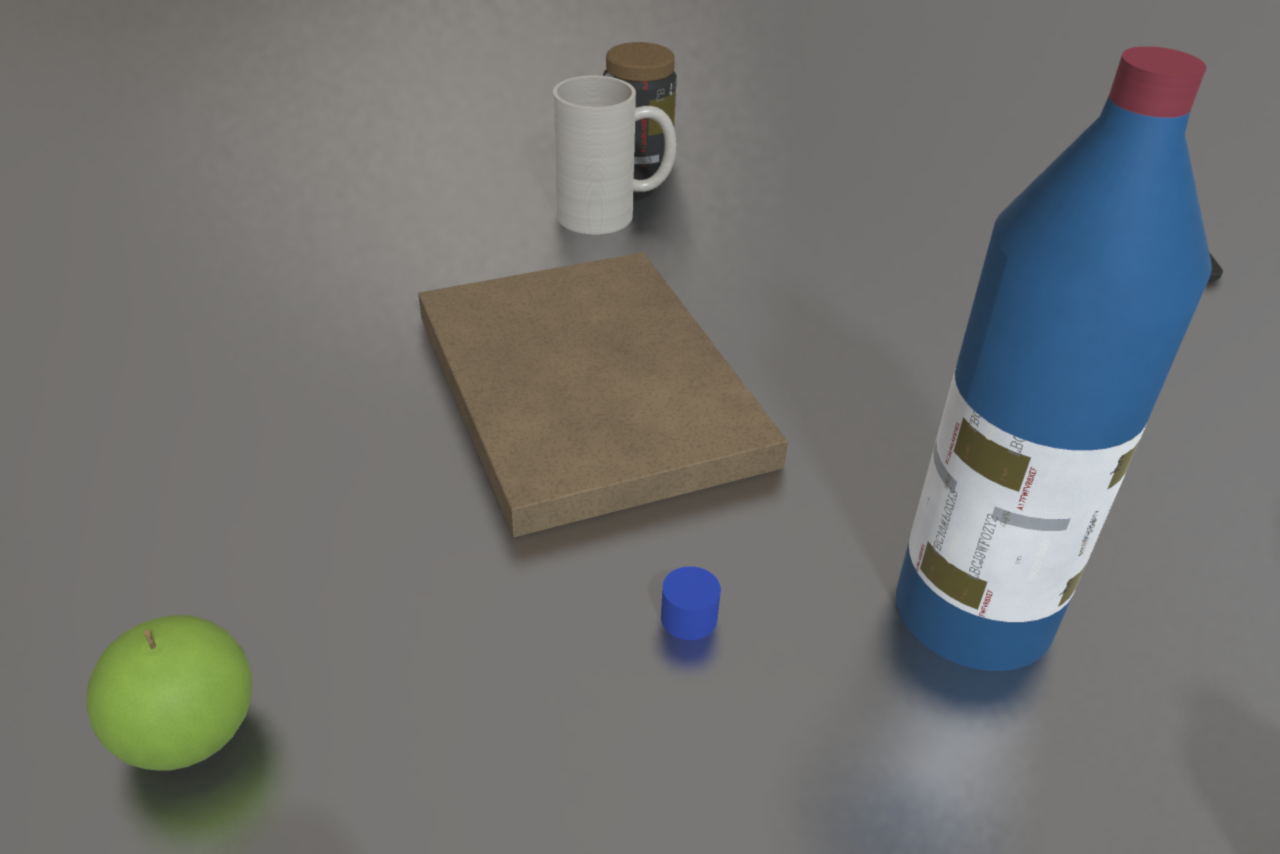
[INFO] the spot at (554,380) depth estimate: 71 centimeters
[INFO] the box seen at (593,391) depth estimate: 70 centimeters
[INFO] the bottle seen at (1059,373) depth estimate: 44 centimeters
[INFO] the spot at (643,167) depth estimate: 101 centimeters
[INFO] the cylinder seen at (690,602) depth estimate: 56 centimeters
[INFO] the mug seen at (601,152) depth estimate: 86 centimeters
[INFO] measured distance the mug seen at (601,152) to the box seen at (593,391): 26 centimeters
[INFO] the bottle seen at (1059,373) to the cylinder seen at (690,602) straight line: 22 centimeters
